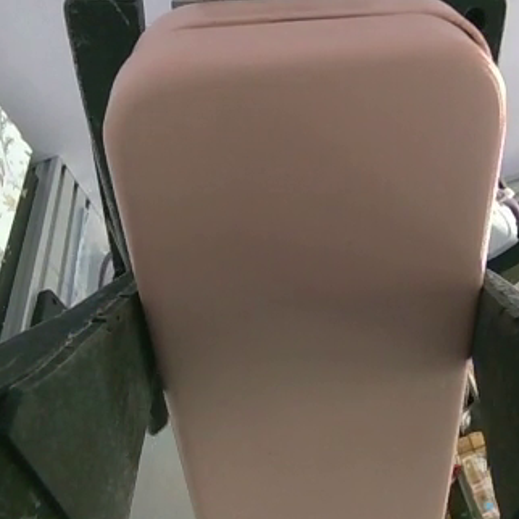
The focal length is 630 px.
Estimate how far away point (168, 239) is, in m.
0.12
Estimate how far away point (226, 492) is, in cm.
15.3
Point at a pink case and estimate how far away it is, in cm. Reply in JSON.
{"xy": [303, 145], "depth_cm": 11.1}
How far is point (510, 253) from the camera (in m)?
0.50
